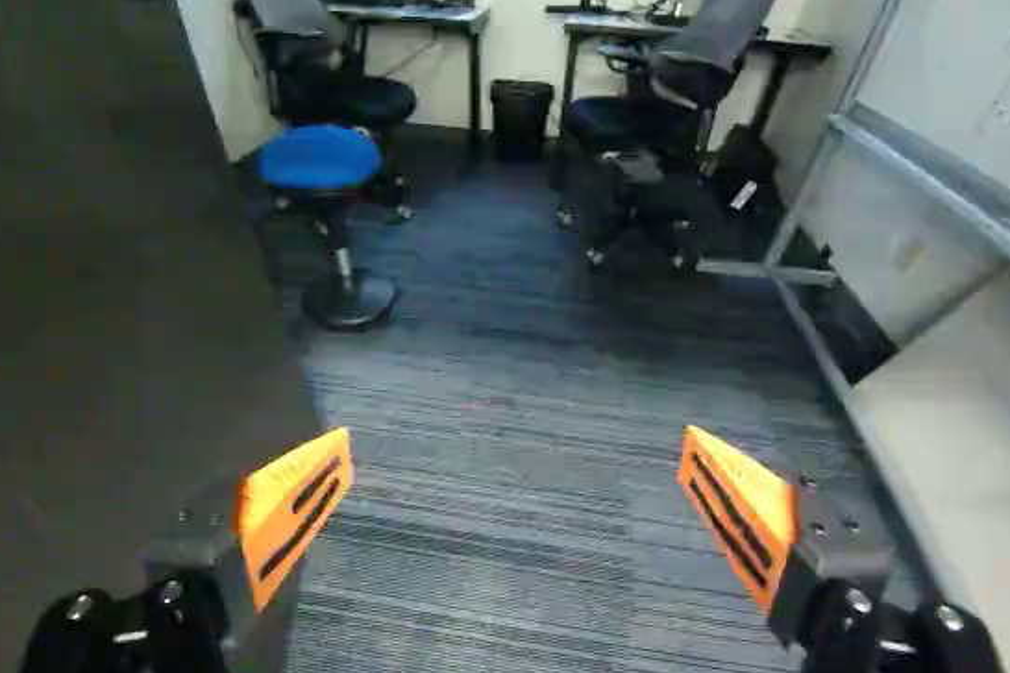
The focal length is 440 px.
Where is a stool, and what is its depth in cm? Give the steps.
Pixel: (315, 169)
Edge pixels: (315, 127), (340, 328)
Apparent size = √((340 - 315)² + (328 - 127)²) = 203 px
True size ≈ 59.4 cm
Depth = focal length × true size / apparent size = 440 × 59.4 / 203 = 128.7 cm
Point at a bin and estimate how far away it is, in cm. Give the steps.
Pixel: (520, 104)
Edge pixels: (494, 121), (546, 121)
Apparent size = 546 - 494 = 52 px
True size ≈ 30.9 cm
Depth = focal length × true size / apparent size = 440 × 30.9 / 52 = 261.5 cm
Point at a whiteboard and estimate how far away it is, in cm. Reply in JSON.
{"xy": [977, 67], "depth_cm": 91.4}
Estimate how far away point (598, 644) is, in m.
0.861
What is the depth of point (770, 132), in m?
2.505
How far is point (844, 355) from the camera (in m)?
1.508
